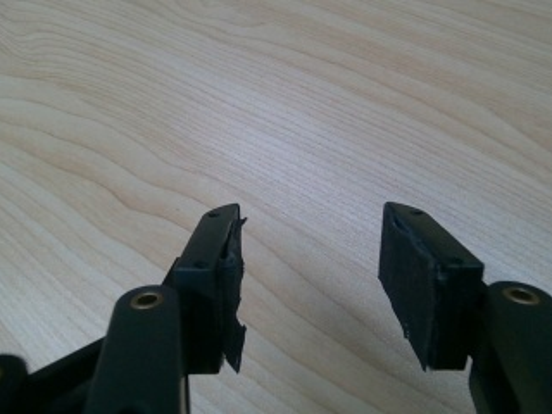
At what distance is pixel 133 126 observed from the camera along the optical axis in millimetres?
196

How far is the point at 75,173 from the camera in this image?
188 mm

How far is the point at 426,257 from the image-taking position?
0.241ft

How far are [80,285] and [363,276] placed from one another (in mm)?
119

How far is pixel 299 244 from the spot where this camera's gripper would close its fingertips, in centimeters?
4.3

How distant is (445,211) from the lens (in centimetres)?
15.2

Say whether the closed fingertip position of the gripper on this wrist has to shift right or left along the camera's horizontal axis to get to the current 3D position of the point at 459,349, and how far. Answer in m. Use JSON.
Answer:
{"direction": "right", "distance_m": 0.026}

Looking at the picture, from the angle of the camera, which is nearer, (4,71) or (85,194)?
(85,194)

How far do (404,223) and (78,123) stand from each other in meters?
0.185

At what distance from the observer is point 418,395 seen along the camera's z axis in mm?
125

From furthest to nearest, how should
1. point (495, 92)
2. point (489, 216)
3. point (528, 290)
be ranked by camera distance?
1. point (495, 92)
2. point (489, 216)
3. point (528, 290)

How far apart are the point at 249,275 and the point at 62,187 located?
10.6 centimetres

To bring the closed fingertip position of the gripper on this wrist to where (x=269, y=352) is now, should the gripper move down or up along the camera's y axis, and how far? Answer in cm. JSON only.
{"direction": "down", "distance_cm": 4.7}

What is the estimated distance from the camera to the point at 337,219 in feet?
0.513

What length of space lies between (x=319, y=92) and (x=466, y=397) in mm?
143

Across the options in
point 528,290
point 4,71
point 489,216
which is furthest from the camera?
point 4,71

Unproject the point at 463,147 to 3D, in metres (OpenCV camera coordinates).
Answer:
(0.082, -0.026, 0.163)

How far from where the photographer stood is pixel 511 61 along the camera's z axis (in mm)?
178

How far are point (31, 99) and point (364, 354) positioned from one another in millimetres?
223

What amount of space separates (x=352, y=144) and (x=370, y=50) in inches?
2.32

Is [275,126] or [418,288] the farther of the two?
[275,126]

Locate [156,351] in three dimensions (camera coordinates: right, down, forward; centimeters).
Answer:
(-1.8, 2.2, 5.6)

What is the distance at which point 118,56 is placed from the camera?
0.726ft

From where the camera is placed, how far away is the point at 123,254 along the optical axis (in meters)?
0.164

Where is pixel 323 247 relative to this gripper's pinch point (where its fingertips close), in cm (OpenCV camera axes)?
(0.9, 1.0, 4.0)

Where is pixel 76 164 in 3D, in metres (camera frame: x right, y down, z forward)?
(-0.101, -0.021, 0.190)

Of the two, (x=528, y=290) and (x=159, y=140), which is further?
(x=159, y=140)
